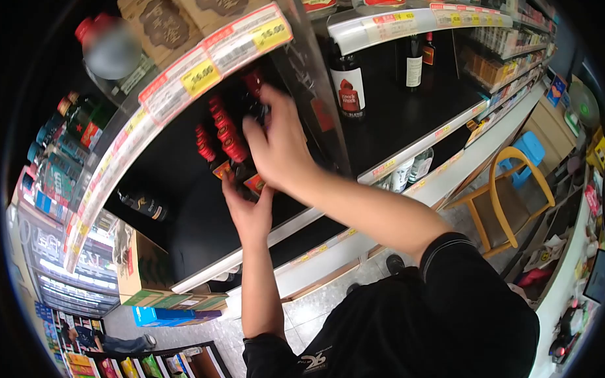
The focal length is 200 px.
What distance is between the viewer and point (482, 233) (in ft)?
2.694

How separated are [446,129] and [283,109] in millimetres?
423

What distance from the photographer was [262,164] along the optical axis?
242 millimetres

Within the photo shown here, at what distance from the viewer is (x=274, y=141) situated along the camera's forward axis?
0.788 ft

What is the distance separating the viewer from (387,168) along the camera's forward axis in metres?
0.420

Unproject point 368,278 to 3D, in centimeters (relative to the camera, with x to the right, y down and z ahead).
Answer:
(48.1, 65.6, 130.8)

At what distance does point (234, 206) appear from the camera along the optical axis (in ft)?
1.175

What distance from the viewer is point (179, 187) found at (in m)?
0.546

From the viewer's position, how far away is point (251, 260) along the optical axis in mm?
343

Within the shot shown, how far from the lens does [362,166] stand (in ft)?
1.941

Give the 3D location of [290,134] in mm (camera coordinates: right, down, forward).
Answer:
(-15, -69, 246)

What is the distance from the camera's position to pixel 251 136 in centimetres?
24.7

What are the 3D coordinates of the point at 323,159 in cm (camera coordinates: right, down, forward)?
(5.2, -7.3, 49.1)
